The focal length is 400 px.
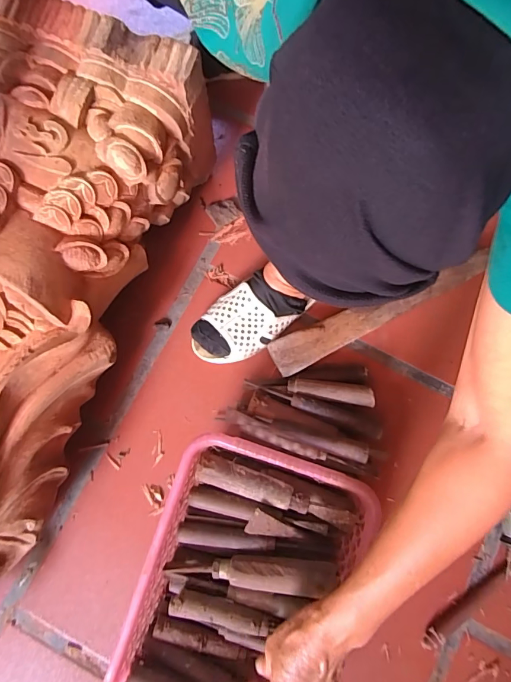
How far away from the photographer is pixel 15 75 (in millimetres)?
399

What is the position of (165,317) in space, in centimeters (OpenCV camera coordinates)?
(-13.0, -3.4, 56.9)

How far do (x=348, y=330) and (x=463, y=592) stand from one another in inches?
14.27

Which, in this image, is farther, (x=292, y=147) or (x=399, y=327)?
(x=399, y=327)

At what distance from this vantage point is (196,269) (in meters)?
0.582

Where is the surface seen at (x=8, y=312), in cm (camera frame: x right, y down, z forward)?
(-25.4, -2.9, 40.5)

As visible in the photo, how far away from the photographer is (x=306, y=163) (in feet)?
0.461

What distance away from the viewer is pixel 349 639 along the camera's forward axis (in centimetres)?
33.6

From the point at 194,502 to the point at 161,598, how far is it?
0.129 meters

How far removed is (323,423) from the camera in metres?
0.489

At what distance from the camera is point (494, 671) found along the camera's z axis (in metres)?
0.488

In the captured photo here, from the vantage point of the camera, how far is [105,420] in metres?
0.546

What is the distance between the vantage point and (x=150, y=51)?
1.302ft

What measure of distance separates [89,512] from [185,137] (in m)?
0.484

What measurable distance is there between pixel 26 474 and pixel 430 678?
0.542 metres

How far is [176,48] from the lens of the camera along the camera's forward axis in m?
0.392

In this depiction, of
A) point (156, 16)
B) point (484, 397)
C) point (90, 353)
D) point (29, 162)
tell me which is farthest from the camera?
point (156, 16)

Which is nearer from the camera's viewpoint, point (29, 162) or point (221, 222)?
point (29, 162)

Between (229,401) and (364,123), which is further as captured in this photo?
(229,401)

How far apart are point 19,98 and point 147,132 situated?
0.125 metres

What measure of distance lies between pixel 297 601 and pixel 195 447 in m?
0.207

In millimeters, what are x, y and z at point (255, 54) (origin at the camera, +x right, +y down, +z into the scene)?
(0, -185, 256)

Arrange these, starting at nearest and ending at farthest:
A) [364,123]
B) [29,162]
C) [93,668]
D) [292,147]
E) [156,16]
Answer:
[364,123]
[292,147]
[29,162]
[93,668]
[156,16]
